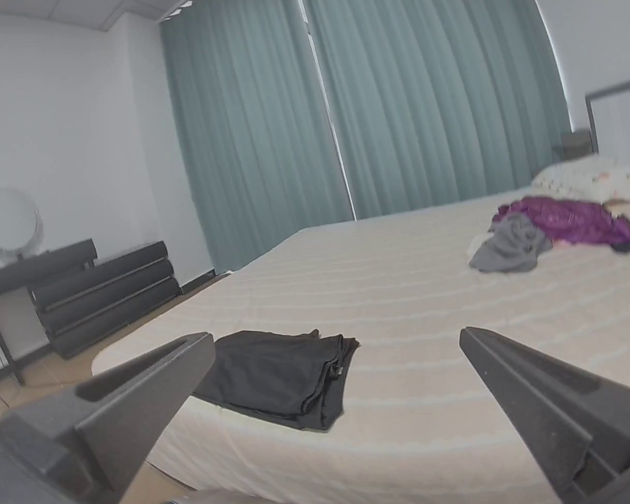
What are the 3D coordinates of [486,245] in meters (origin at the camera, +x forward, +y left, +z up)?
(0.649, -0.463, 0.003)

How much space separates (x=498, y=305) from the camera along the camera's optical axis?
48.9 cm

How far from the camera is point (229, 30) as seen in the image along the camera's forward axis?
1838 mm

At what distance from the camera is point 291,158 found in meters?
2.071

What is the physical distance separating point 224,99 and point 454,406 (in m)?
2.576

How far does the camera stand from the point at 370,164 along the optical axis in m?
1.847

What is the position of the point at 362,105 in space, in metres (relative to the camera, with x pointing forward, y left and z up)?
(1.703, -0.332, 1.027)

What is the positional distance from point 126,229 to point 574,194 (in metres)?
3.276

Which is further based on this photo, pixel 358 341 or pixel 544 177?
pixel 544 177

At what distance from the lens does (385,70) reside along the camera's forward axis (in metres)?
1.541

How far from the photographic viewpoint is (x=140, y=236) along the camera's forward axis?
2455 millimetres

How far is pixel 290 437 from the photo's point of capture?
0.369 m

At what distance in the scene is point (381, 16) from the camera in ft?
4.564

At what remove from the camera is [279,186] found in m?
2.206

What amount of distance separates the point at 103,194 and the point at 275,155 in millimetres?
1678

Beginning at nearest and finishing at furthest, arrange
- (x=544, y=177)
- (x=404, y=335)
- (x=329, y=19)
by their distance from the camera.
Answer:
(x=404, y=335) < (x=544, y=177) < (x=329, y=19)

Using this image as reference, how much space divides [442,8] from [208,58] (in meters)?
2.060

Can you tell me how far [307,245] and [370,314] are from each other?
34.26 inches

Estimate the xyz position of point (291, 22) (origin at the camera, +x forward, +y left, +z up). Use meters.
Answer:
(1.628, 0.211, 1.770)

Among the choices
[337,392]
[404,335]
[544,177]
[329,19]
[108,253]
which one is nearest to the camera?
[337,392]

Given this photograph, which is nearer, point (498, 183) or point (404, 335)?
point (404, 335)

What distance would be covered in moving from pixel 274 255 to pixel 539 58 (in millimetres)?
2123

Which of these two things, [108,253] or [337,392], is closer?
[337,392]
